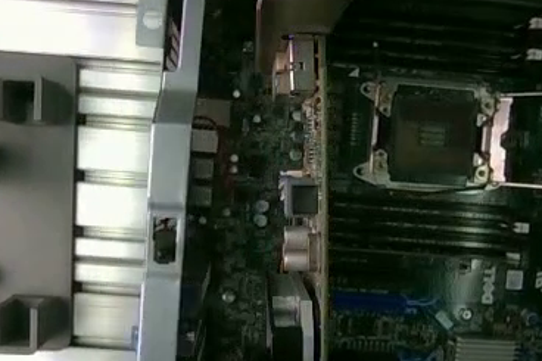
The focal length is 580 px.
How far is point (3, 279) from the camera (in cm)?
40.7
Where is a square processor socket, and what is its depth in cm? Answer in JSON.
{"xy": [430, 139], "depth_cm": 39.5}
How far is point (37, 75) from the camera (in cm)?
36.4
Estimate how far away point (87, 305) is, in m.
0.413
